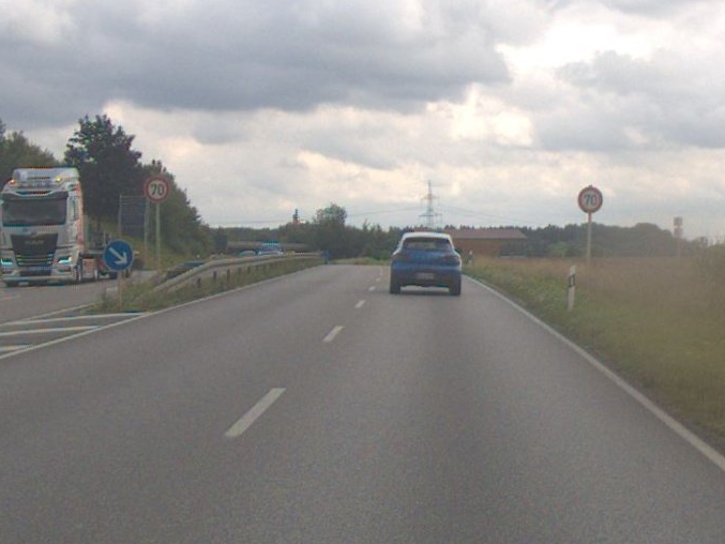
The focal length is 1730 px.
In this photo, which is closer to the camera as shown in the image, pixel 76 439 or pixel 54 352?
pixel 76 439

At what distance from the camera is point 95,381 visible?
1834cm

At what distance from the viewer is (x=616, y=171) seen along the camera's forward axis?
4104cm

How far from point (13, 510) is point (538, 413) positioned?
657 centimetres

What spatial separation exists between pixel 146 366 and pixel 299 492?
9780 millimetres

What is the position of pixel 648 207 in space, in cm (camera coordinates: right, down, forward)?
(685, -147, 4104)

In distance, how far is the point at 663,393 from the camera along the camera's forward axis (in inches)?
694

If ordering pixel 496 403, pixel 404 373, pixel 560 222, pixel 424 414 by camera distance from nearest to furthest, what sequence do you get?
pixel 424 414
pixel 496 403
pixel 404 373
pixel 560 222

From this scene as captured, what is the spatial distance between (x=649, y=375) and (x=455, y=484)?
27.5 feet

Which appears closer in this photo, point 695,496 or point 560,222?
point 695,496

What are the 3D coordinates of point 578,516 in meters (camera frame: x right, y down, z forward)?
(1.21, 1.31, 9.66)

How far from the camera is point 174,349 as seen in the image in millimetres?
23298

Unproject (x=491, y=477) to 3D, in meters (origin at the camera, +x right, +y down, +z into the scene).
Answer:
(0.83, 1.26, 11.14)

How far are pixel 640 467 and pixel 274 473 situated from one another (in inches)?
97.6

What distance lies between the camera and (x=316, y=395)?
16588mm

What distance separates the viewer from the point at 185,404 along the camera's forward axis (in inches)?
621

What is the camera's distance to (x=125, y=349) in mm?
23316

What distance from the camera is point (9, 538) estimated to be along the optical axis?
9099mm

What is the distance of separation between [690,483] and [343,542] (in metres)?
3.10

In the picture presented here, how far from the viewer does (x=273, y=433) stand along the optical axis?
44.6ft

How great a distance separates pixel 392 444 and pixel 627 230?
28785mm

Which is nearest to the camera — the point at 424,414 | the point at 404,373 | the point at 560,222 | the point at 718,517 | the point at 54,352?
the point at 718,517

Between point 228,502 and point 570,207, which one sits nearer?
point 228,502
